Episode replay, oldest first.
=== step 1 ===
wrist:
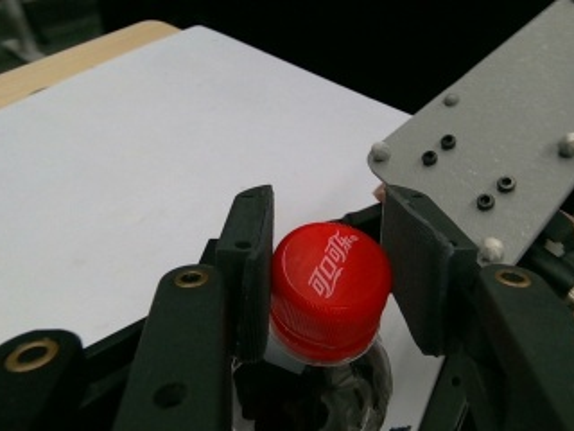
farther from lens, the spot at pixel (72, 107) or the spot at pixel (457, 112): the spot at pixel (72, 107)
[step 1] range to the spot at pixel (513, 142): 0.11 meters
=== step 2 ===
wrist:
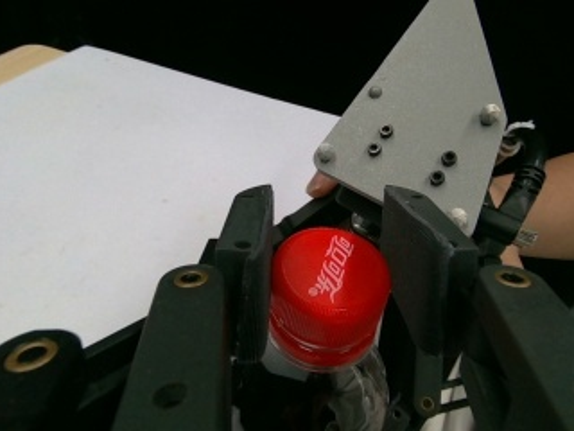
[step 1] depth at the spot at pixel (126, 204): 0.35 meters
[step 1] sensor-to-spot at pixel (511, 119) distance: 0.11 meters
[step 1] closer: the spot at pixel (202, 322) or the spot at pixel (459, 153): the spot at pixel (202, 322)
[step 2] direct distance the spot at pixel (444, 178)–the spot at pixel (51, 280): 0.30 meters
